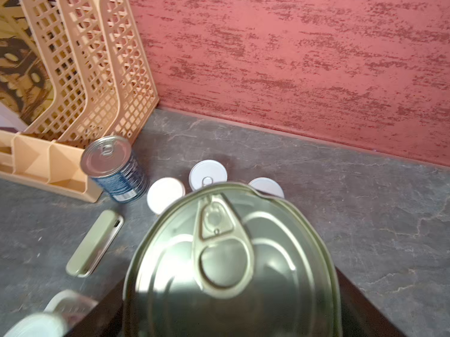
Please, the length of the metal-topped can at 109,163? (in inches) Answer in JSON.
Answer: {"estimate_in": 5.0}
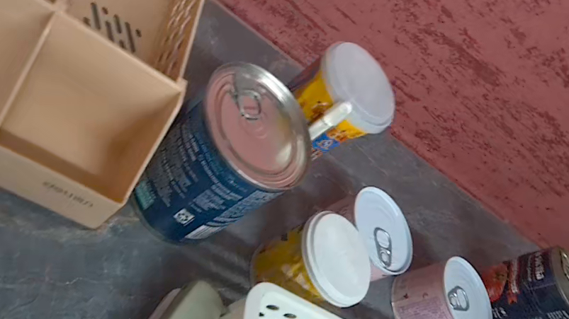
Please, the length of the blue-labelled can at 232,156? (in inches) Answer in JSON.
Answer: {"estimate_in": 5.2}
